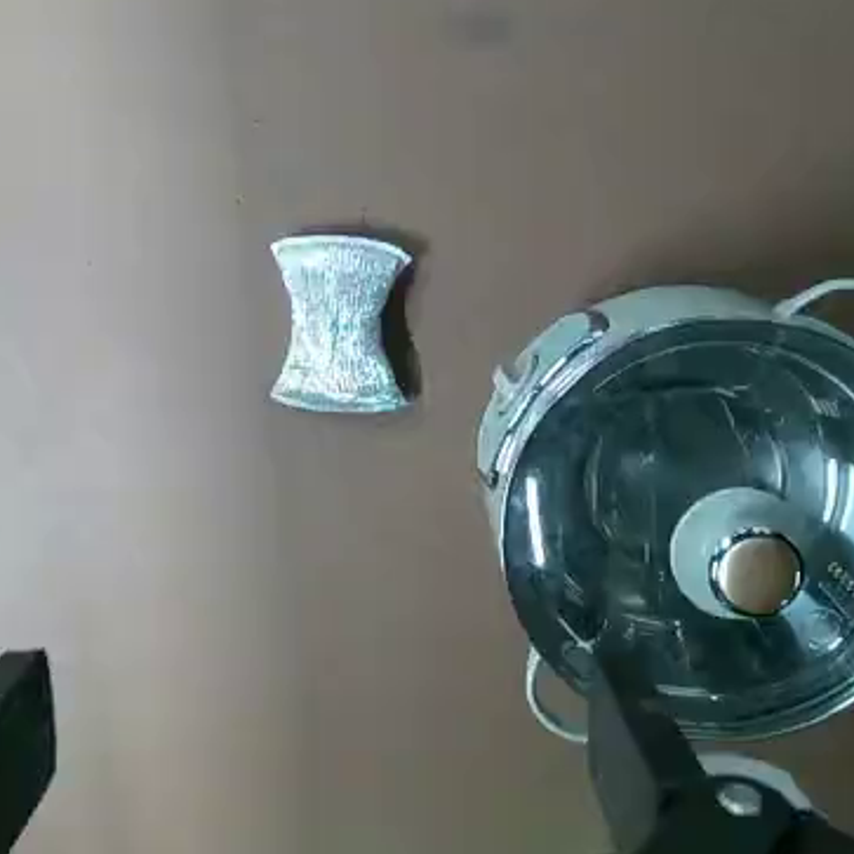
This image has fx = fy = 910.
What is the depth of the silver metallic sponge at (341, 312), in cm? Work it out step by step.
True size: about 11.8 cm
Edge pixels: (341, 236), (341, 410)
Size in pixels = 410 - 236 = 174 px
Depth = focal length * true size / size in pixels = 910 * 11.8 / 174 = 61.7 cm
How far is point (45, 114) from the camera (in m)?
0.623
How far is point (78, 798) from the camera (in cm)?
69.6
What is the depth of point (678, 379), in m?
0.579
